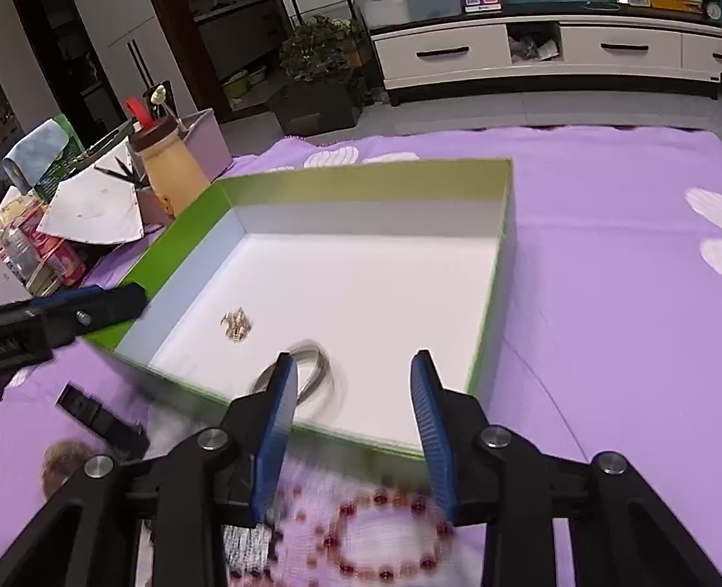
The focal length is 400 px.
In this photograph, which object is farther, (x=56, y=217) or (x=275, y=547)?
(x=56, y=217)

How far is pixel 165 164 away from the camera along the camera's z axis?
0.407 m

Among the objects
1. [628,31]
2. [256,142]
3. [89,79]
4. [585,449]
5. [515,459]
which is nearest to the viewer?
[515,459]

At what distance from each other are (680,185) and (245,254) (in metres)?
0.437

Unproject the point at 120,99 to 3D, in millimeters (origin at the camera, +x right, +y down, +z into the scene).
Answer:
(-1929, -1508, 2458)

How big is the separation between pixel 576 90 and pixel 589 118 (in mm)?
304

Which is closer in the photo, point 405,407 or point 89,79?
point 405,407

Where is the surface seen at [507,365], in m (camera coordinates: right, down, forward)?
(0.087, 0.044, 0.224)

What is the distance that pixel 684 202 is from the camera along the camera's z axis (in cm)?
26.1

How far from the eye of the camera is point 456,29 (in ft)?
4.504

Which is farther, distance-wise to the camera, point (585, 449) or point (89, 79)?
point (89, 79)

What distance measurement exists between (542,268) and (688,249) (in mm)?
130

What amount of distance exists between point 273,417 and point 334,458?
0.095 meters

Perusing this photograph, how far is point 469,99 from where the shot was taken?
1610mm

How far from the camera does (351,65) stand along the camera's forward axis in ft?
5.700

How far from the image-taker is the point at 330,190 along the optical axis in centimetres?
32.1

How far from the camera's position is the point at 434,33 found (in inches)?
55.52

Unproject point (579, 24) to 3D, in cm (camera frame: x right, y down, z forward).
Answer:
(91.9, -109.1, 117.6)

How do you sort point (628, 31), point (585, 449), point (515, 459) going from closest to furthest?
point (515, 459) < point (585, 449) < point (628, 31)

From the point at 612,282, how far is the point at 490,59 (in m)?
1.606

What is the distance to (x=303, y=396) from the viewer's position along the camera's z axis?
24.6 centimetres

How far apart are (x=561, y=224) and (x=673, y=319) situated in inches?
4.92

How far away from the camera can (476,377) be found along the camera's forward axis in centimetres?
14.9
